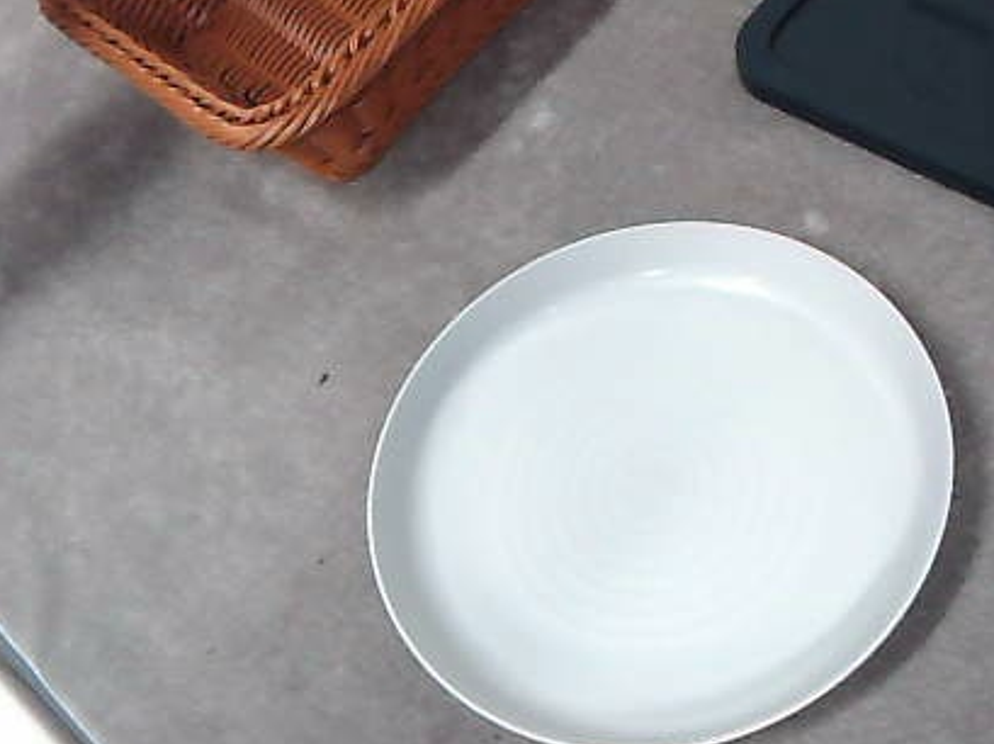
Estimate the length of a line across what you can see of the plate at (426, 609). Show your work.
Real size ~ 18.4 cm
Opposite edges: (370, 488), (951, 488)
Size in pixels = 951 - 370 = 581 px
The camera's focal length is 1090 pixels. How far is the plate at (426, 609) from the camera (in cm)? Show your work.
Depth = focal length * real size / size in pixels = 1090 * 18.4 / 581 = 34.5 cm
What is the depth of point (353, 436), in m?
0.406
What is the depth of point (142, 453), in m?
0.433
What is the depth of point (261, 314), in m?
0.444
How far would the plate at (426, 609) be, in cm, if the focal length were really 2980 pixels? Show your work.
Depth = focal length * real size / size in pixels = 2980 * 18.4 / 581 = 94.4 cm
